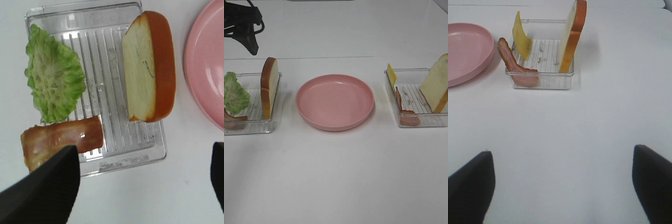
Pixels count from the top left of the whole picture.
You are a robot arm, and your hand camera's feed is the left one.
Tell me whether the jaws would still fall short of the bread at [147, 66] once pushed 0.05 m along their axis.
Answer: Yes.
